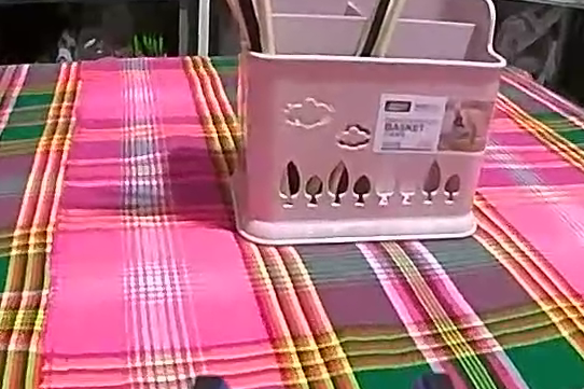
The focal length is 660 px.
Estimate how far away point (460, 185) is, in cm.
38.8
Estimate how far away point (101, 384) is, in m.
0.266
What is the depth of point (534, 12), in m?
1.548
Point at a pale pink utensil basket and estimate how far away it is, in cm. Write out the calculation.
Pixel: (324, 170)
Opposite edges: (239, 103), (490, 123)
Apparent size = √((490 − 239)² + (123 − 103)²) = 252 px
Actual size ≈ 14.2 cm
Distance = focal length × actual size ÷ apparent size = 660 × 14.2 ÷ 252 = 37.2 cm
